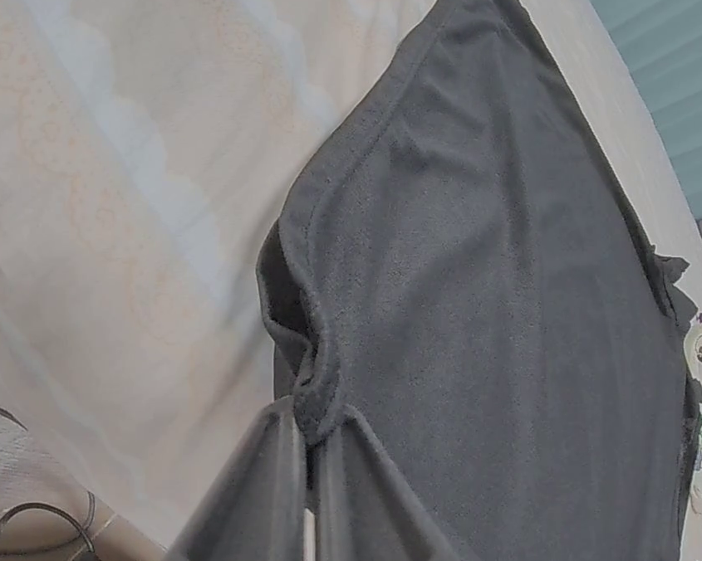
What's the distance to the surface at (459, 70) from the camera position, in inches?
About 9.4 inches from the camera.
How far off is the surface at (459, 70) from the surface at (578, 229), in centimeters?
Straight line: 16.0 centimeters.
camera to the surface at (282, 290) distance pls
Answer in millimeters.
Estimated at 122 millimeters.
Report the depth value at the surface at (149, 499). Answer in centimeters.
Around 14.2 centimeters.
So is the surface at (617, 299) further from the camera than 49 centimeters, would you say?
no
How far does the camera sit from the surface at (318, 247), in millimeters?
138 millimeters.
